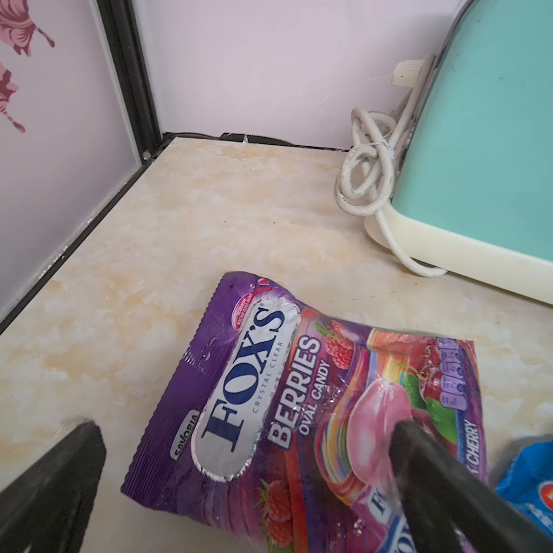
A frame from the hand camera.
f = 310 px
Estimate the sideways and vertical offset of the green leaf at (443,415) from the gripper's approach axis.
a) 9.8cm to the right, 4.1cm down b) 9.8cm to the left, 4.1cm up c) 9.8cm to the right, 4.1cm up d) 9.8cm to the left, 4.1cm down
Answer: a
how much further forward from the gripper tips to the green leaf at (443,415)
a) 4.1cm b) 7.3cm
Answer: a
